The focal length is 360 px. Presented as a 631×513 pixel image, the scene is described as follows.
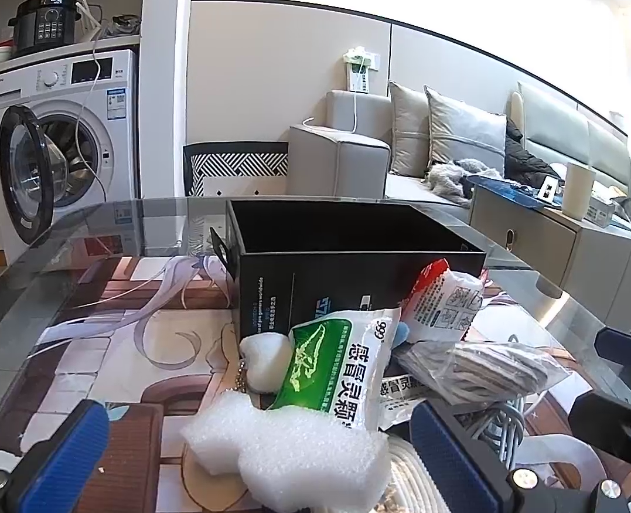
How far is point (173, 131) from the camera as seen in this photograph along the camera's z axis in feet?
3.759

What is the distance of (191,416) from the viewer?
171mm

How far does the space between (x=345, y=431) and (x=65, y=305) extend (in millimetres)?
253

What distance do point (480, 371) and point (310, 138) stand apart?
132.5 centimetres

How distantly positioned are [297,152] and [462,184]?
0.736 meters

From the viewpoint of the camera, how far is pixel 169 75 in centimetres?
106.5

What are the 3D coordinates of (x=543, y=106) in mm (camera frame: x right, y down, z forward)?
(1533, -1017, 1884)

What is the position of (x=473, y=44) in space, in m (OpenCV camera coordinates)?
(1.013, -1.312, 1.785)

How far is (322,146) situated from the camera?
1.231m

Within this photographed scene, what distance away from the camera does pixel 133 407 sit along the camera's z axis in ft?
0.549

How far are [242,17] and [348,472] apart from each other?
6.194 feet

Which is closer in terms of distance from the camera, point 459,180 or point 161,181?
point 161,181

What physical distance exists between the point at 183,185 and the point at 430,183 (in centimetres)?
108.7

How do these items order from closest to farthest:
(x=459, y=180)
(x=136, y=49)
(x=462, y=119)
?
(x=136, y=49) → (x=459, y=180) → (x=462, y=119)

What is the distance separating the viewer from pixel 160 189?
47.79 inches

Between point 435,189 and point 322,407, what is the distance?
1327mm

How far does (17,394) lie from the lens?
0.151 metres

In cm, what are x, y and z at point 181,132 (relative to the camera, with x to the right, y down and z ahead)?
(-56.9, -56.5, 145.2)

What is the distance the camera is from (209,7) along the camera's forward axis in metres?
1.409

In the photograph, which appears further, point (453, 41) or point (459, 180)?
point (453, 41)

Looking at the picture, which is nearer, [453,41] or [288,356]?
[288,356]

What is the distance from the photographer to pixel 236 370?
211 mm

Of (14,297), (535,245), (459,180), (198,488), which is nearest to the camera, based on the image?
(198,488)
